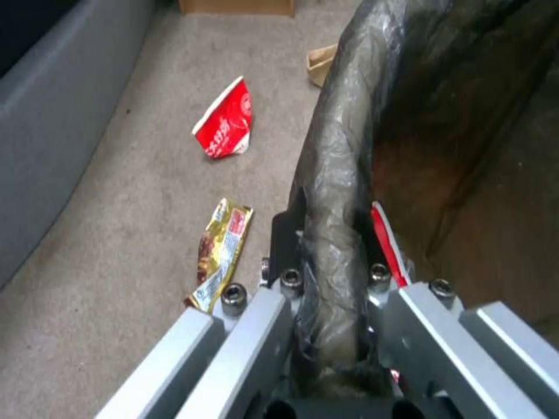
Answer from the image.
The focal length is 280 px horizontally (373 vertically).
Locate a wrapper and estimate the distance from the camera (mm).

(x=221, y=254), 497 mm

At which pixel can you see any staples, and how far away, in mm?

No staples in view.

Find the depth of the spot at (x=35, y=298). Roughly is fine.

Roughly 469 mm.

